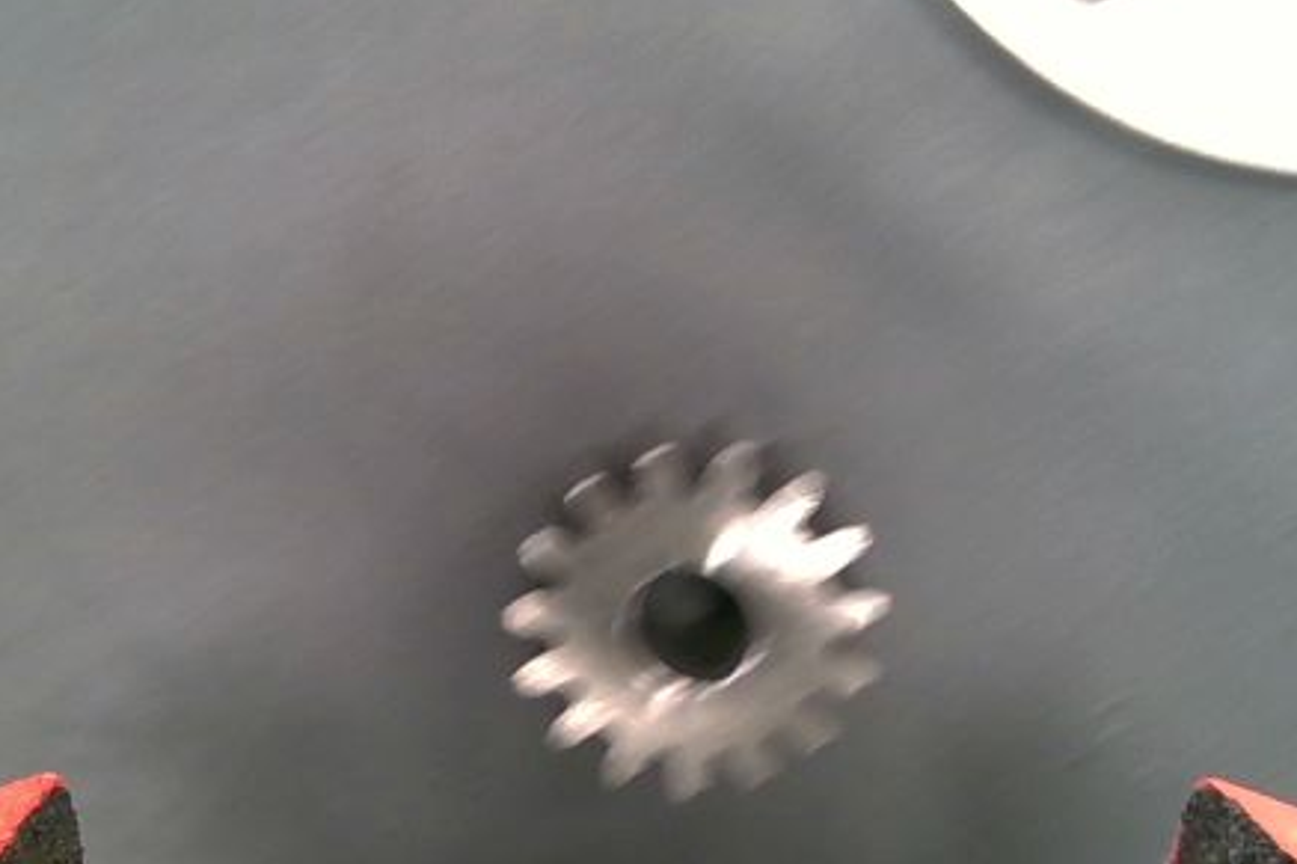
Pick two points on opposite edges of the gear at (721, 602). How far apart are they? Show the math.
Physical size ≈ 3.8 cm
Endpoints: (562, 696), (851, 526)
Size in pixels = sqrt((851 - 562)^2 + (696 - 526)^2) = 335 px
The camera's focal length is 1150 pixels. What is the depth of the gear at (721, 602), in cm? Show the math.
Distance = focal length * physical size / size in pixels = 1150 * 3.8 / 335 = 13.0 cm
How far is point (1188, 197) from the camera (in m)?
0.135
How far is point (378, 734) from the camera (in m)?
0.164
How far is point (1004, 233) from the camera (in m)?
0.139
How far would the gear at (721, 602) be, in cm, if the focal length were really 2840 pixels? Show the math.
Distance = focal length * physical size / size in pixels = 2840 * 3.8 / 335 = 32.2 cm
